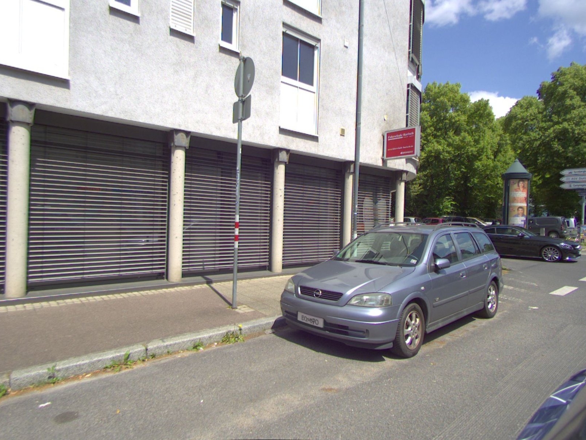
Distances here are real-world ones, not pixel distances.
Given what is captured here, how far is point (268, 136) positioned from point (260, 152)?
0.43 metres

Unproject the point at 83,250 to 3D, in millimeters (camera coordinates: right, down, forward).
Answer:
(-3498, 483, 5846)

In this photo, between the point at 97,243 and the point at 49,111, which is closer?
the point at 49,111

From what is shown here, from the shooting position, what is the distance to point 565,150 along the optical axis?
29.3 metres

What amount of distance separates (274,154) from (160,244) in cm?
318

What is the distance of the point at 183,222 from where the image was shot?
7.06 meters

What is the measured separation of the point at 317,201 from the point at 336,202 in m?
0.79

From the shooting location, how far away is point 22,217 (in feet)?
16.4

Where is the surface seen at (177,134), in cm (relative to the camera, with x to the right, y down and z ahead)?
(-211, -150, 648)

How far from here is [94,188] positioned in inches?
235

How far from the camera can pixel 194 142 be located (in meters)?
7.00

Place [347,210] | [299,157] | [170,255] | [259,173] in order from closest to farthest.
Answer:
[170,255], [259,173], [299,157], [347,210]

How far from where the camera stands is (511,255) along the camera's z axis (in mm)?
16942

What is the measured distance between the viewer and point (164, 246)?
6.76 m

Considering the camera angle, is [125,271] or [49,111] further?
[125,271]

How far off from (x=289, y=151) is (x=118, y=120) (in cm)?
392

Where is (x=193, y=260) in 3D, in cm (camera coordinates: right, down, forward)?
(-201, 79, 722)

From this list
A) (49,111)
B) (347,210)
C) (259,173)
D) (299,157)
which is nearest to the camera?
(49,111)

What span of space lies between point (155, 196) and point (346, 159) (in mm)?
5230

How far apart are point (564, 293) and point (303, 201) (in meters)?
5.84

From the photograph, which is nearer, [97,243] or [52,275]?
[52,275]

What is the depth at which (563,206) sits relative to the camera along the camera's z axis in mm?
32728

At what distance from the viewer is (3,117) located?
16.5ft
